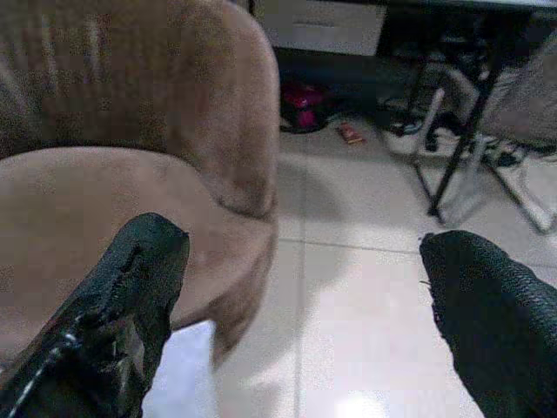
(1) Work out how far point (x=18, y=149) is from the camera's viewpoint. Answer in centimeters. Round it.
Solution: Measured from the camera, point (x=18, y=149) is 84 centimeters away.
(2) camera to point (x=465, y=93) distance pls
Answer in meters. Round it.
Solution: Seen from the camera, point (x=465, y=93) lies at a depth of 1.16 meters.
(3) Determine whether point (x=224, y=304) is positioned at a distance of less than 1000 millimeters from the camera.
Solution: Yes.
